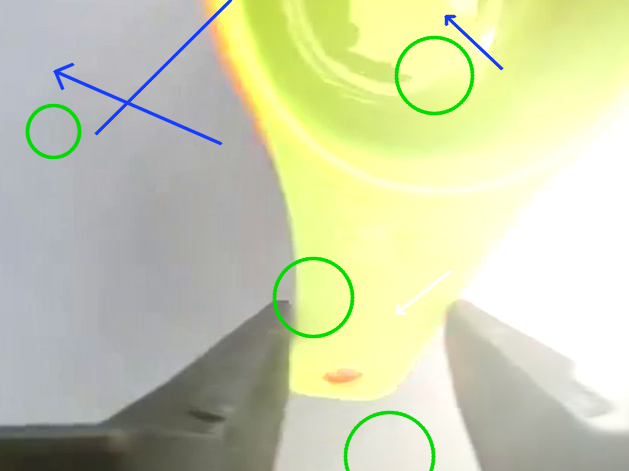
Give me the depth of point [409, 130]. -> 101 millimeters
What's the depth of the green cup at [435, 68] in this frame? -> 101 millimeters
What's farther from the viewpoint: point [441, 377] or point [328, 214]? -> Point [441, 377]
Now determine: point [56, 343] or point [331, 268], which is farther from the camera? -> Point [56, 343]
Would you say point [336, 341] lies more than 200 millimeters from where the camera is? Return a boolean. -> False
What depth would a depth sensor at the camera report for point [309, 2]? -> 97 millimeters
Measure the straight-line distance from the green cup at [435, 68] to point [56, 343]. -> 128 millimeters
